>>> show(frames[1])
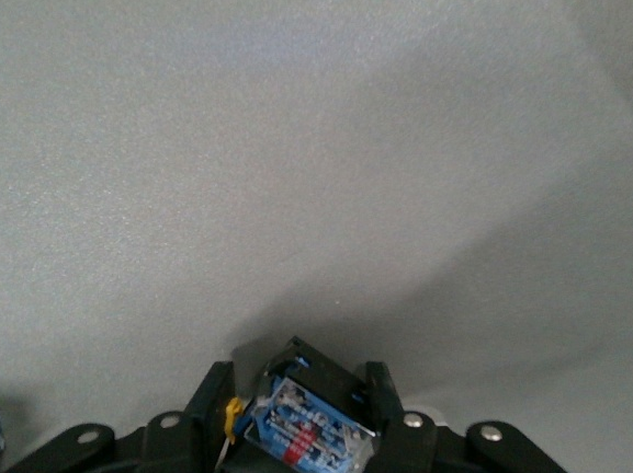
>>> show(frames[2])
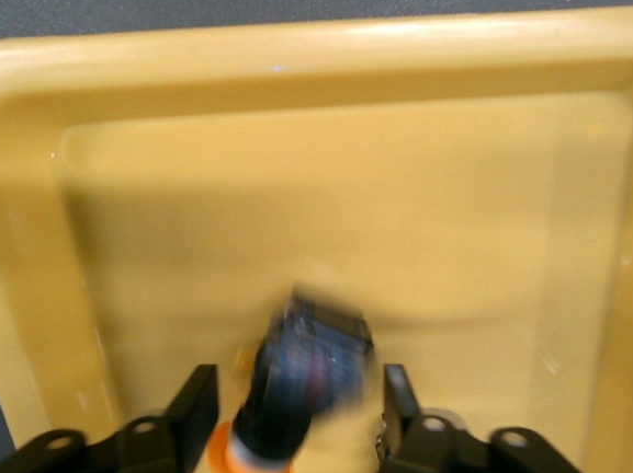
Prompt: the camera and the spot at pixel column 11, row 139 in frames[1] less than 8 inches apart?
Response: Yes

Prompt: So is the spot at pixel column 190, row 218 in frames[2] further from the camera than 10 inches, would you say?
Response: No

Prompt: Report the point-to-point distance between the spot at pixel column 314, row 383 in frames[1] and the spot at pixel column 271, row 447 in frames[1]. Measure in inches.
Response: It comes to 1 inch.

